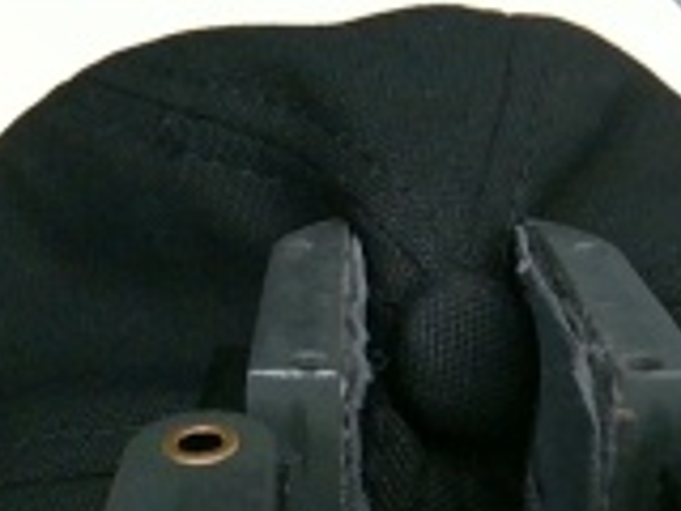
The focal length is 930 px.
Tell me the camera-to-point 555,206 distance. 4.9 in or so.
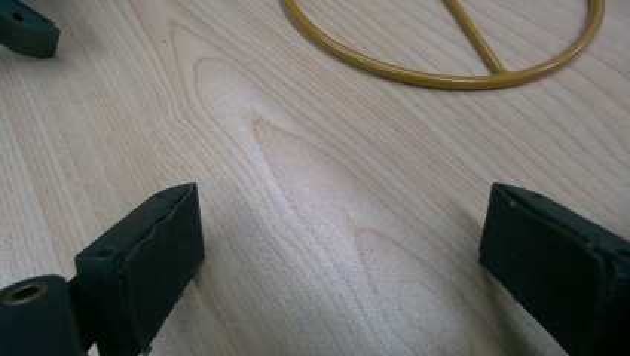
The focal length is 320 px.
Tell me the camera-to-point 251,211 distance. 4.1 in or so.
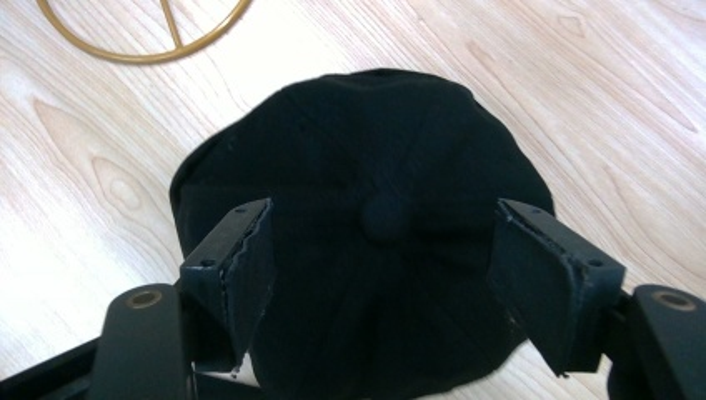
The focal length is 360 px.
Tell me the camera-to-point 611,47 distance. 9.2 in or so.
